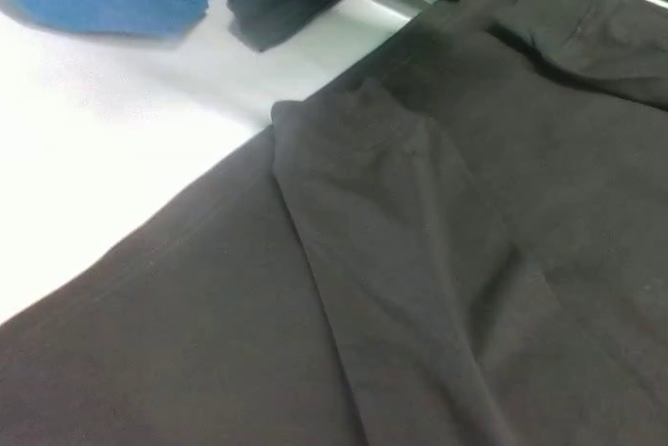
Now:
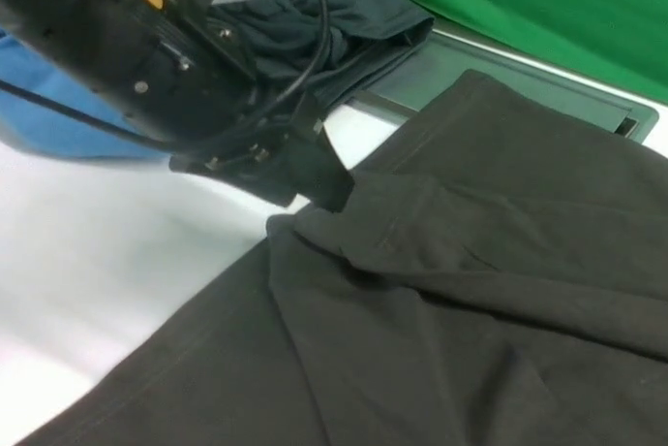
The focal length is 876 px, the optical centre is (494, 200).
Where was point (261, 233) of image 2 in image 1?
[267, 119]
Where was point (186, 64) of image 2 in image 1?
moved
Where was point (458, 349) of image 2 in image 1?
[463, 246]
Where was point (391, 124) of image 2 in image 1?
[403, 16]
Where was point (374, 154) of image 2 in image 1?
[383, 46]
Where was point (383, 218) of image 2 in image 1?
[392, 111]
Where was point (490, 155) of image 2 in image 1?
[504, 52]
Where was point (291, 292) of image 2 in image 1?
[297, 180]
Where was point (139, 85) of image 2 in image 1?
moved
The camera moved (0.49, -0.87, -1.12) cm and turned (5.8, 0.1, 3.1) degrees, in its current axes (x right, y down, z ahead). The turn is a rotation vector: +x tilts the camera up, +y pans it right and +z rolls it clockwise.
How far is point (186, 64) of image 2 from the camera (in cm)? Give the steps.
Same point in image 1: it moved, so can't triangulate
Estimated depth: about 42.2 cm
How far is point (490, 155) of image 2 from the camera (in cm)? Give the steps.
Same point in image 1: (504, 52)
Lens distortion: small
Corrected for the turn = (504, 52) rotated by (-5.8, -0.1, -3.1) degrees = (497, 142)
Parallax in y = 142 - 155 = -13 px
Pixels from centre = 142 - 200 = -58 px
Depth = (focal length * move down - pixels from centre * move ahead) / parallax = (876 * (-0.87) - (-58) * (-1.12)) / (-13) = (-762.12 - 64.96) / (-13) = -827.08 / (-13) = 63.6 cm
